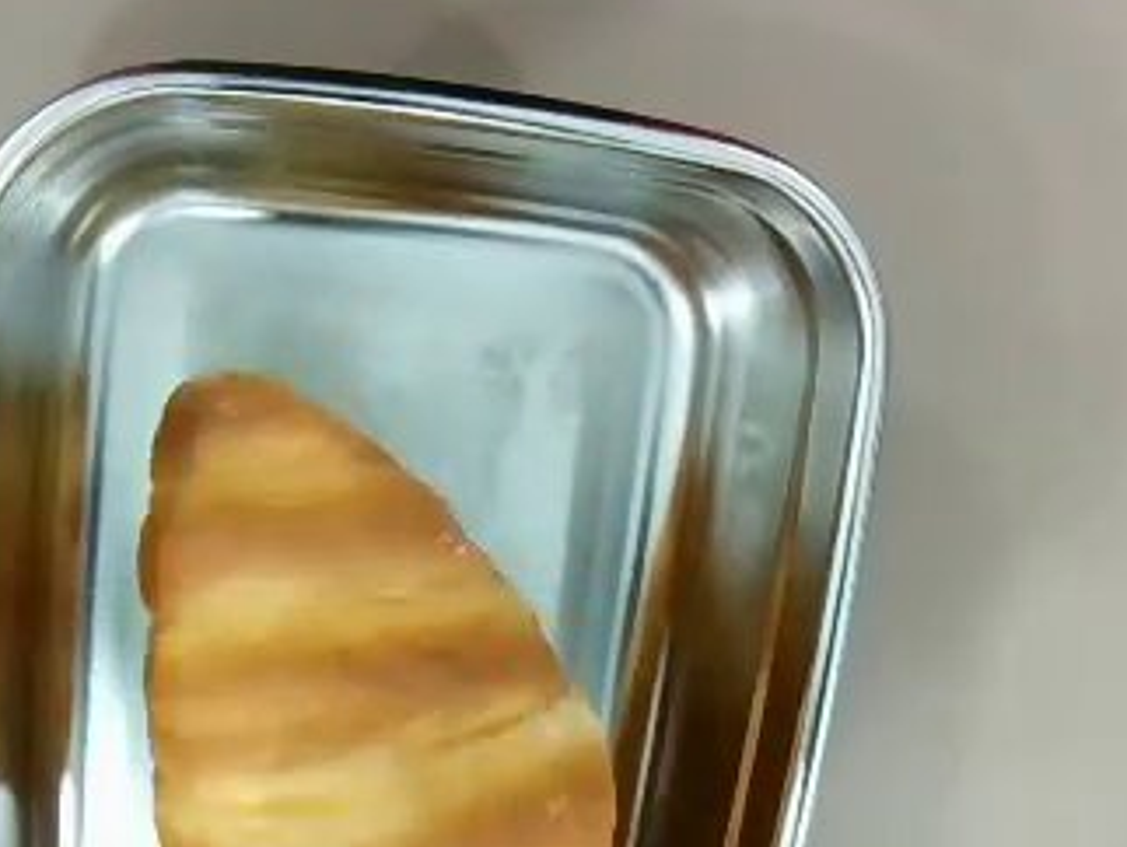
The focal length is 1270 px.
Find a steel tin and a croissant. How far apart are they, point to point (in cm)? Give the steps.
Steel tin: pixel (792, 432), depth ~ 18.2 cm
Croissant: pixel (376, 785), depth ~ 17.5 cm
Gap across the image ~ 8.0 cm
Depth gap = 18.2 - 17.5 = 0.7 cm
Straight-line distance = sqrt(gap across the image**2 + depth gap**2) = sqrt(8.0**2 + 0.7**2) = 8.0 cm
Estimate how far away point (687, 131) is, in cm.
15.4
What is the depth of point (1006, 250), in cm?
22.0
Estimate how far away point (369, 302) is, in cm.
20.6
